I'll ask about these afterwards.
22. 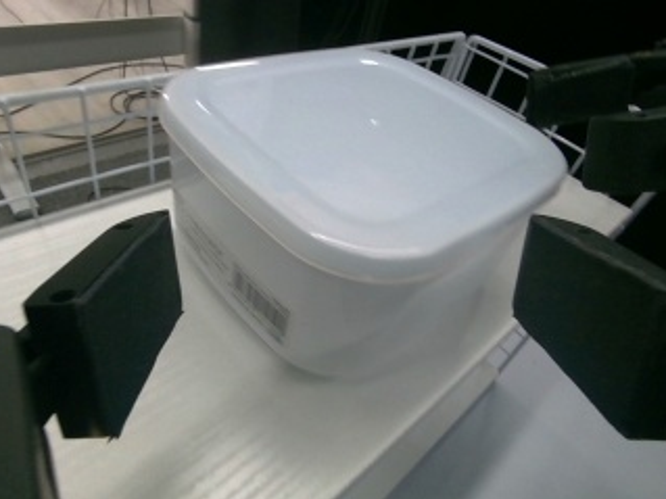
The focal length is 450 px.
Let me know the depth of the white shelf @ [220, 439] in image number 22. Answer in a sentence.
The camera sees the white shelf @ [220, 439] in image number 22 at a depth of 131 millimeters.
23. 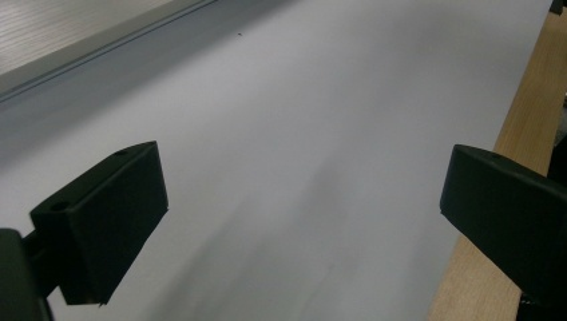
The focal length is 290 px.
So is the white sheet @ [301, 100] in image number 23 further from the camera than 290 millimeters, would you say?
No
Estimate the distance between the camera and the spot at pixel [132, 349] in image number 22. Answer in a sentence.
Looking through the camera, the spot at pixel [132, 349] in image number 22 is about 86 millimeters away.
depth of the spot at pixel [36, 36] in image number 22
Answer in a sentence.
The distance between the camera and the spot at pixel [36, 36] in image number 22 comes out to 1297 millimeters.
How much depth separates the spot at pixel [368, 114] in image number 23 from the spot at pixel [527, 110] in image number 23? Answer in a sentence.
The spot at pixel [527, 110] in image number 23 is farther from the camera than the spot at pixel [368, 114] in image number 23 by 46 millimeters.
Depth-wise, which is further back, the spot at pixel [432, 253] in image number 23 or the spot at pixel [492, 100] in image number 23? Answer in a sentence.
Of the two, the spot at pixel [432, 253] in image number 23 and the spot at pixel [492, 100] in image number 23, the farther is the spot at pixel [492, 100] in image number 23.
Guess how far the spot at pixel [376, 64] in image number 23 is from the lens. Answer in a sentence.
The camera sees the spot at pixel [376, 64] in image number 23 at a depth of 227 millimeters.
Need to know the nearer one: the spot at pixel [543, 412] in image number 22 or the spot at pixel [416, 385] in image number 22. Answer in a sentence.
When the spot at pixel [543, 412] in image number 22 and the spot at pixel [416, 385] in image number 22 are compared by distance to the camera, the closer is the spot at pixel [416, 385] in image number 22.
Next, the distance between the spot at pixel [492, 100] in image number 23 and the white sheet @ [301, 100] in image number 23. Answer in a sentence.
A string stretched from the spot at pixel [492, 100] in image number 23 to the white sheet @ [301, 100] in image number 23 would measure 151 millimeters.
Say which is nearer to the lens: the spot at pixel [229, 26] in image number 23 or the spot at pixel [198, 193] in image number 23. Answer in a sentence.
Of the spot at pixel [229, 26] in image number 23 and the spot at pixel [198, 193] in image number 23, the camera is closer to the spot at pixel [198, 193] in image number 23.
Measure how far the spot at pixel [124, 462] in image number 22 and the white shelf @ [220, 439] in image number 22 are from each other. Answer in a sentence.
In the real scene, the spot at pixel [124, 462] in image number 22 and the white shelf @ [220, 439] in image number 22 are separated by 26 millimeters, point to point.
